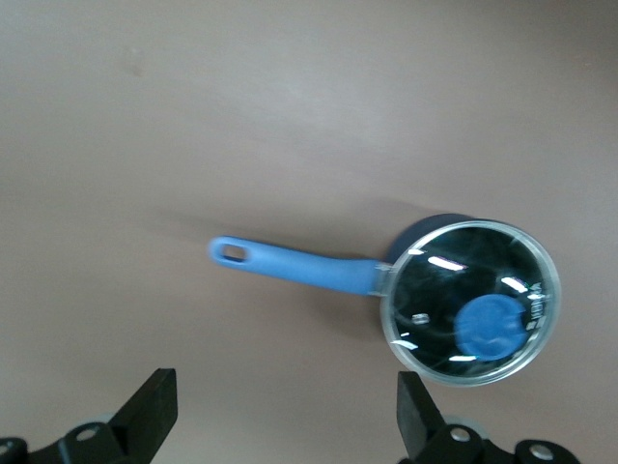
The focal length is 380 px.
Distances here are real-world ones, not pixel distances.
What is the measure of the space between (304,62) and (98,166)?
0.265 m

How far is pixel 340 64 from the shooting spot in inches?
16.05

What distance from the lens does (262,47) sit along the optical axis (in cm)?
40.6

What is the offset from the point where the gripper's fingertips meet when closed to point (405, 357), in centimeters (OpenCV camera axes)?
(10.5, 6.0, 21.5)

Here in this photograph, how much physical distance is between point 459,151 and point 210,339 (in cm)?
37.5

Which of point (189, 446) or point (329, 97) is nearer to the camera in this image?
point (329, 97)

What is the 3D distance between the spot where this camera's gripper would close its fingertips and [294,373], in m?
0.332

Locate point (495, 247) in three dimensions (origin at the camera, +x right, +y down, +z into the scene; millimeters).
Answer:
(177, 11, 360)

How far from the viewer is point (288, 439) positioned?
493mm

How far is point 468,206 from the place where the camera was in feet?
1.420

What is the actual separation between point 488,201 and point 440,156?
0.077 meters

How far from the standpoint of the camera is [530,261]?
36.0cm

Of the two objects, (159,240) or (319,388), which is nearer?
(159,240)

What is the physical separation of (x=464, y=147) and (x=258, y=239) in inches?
10.22

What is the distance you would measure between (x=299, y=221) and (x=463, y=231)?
0.180 metres

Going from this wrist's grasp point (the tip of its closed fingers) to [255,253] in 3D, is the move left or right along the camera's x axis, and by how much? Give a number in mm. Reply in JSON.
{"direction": "left", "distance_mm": 43}

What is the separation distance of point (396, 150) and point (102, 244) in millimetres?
366

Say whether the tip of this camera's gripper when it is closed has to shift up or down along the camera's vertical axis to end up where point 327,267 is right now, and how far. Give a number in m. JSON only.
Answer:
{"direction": "up", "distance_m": 0.032}

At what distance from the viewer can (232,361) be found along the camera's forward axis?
47.5 cm

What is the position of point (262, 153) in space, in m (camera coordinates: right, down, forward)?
(-0.057, -0.095, 0.428)

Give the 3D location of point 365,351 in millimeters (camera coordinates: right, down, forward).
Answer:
(67, 144, 469)

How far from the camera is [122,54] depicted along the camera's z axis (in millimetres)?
411

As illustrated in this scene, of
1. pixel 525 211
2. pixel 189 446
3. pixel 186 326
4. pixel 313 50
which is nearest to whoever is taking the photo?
pixel 313 50

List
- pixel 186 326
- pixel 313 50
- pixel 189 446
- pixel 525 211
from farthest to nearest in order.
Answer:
pixel 189 446 → pixel 186 326 → pixel 525 211 → pixel 313 50

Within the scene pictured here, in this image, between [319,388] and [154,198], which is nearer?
[154,198]

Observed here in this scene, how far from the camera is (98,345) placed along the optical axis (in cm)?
47.6

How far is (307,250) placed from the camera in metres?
0.447
